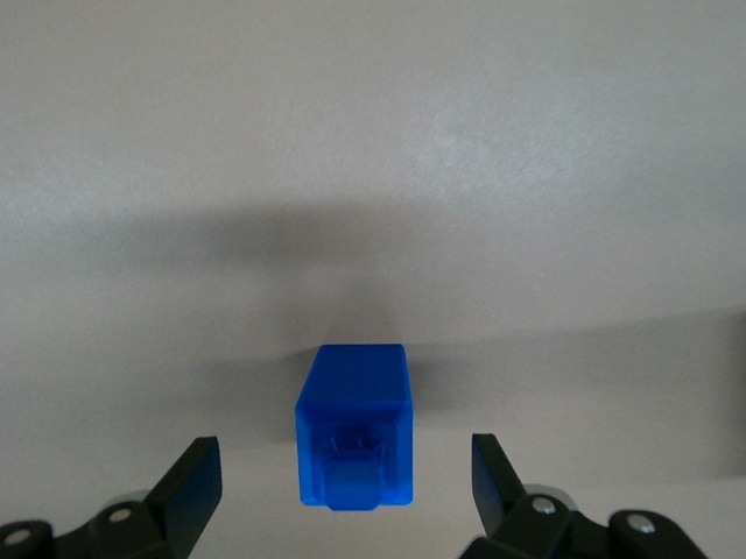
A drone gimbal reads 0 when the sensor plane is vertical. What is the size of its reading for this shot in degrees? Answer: 79
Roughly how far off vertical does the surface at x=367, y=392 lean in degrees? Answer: 1
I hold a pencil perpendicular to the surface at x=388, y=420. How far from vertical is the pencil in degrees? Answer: 11
